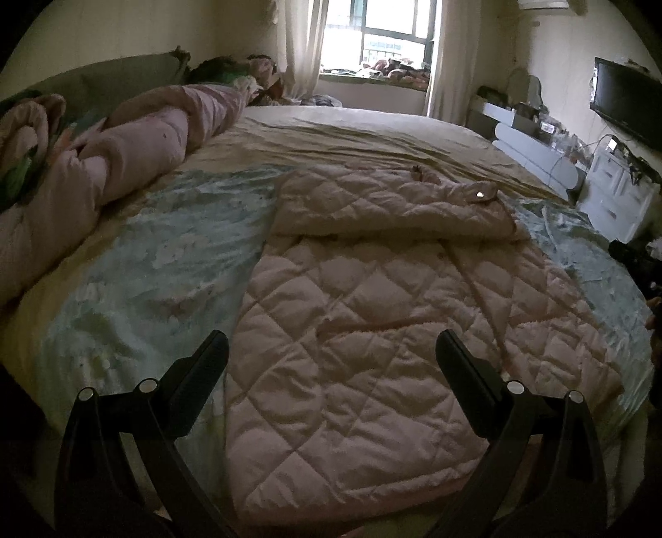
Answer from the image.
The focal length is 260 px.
**distance camera the surface at (x=416, y=199)
Answer in centimeters. A rough figure will do. Format: JSON**
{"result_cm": 41}

**Report the depth value at the surface at (x=332, y=236). Answer in centimeters. A rough figure will do. Format: JSON**
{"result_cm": 38}

**Distance of the surface at (x=518, y=244) from the lens? Answer in centimeters. A rough figure will do. Format: JSON**
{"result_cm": 39}

**Tell me the distance from the camera to the surface at (x=293, y=183). Answer in centimeters. A rough figure will do. Format: JSON**
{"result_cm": 42}

**Can you tell how far the surface at (x=365, y=77) is from the camera? Answer in centimeters. A rough figure will do. Format: JSON**
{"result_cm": 217}

**I'm trying to figure out how much farther back the surface at (x=420, y=53) is than the surface at (x=343, y=173). Any idea? Answer in centimeters. A rough figure will do. Format: JSON**
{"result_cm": 180}

